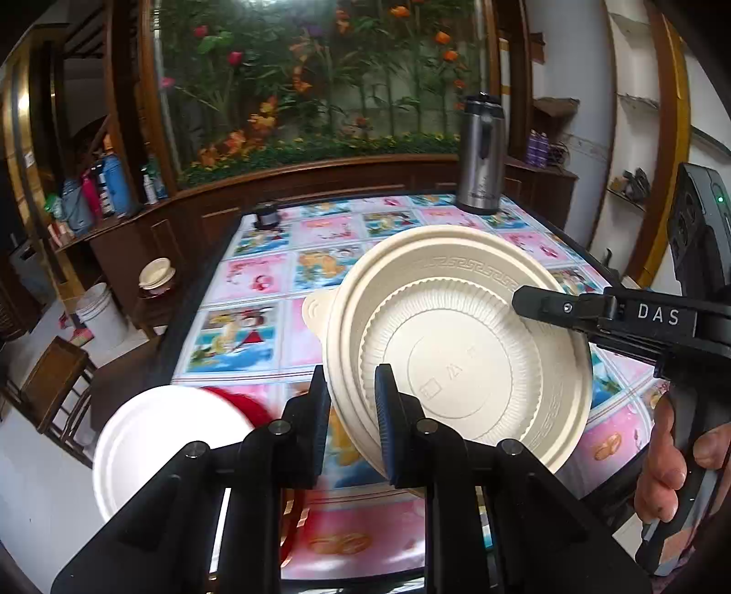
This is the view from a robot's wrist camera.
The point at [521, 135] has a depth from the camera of 1223 millimeters.
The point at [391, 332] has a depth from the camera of 157 millimeters.
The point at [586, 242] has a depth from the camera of 1288 millimeters.
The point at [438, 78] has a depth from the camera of 1080 millimeters.
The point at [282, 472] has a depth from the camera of 66 millimeters.
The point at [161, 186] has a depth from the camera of 1152 millimeters.
